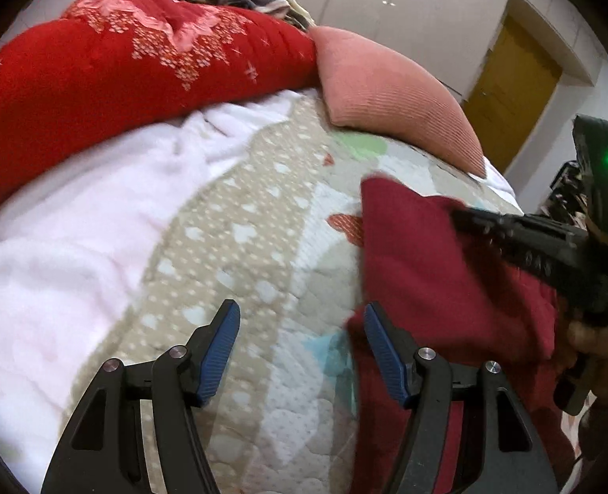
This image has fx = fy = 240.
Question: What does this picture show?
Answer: A gripper with blue-padded fingers faces a dark red cloth item on a bed with a patterned quilt and pillows, while another black gripper device reaches in from the right.

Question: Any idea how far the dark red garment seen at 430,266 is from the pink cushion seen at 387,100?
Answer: 28.1 cm

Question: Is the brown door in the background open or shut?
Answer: It looks shut.

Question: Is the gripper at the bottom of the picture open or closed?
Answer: The gripper is open.

